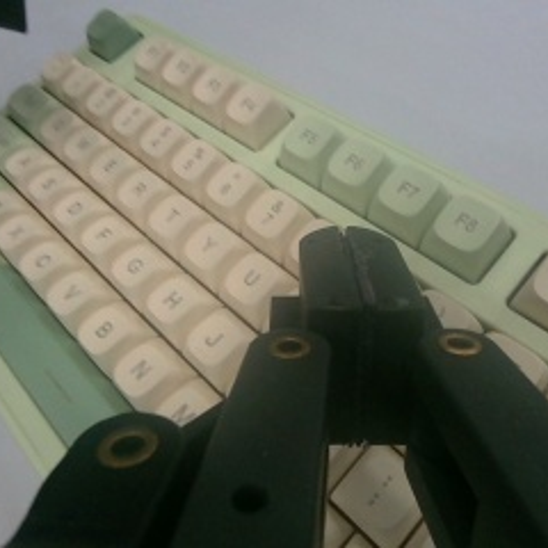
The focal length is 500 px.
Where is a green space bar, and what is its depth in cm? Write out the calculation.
Location: (78, 398)
Edges: (13, 371), (64, 330)
Size in pixels = √((64 - 13)² + (371 - 330)²) = 65 px
True size ≈ 1.8 cm
Distance from the camera = focal length × true size / size in pixels = 500 × 1.8 / 65 = 13.8 cm
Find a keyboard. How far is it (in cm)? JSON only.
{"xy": [94, 229], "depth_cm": 16.1}
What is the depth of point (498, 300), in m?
0.126
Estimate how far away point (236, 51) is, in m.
0.251
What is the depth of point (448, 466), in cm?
6.9
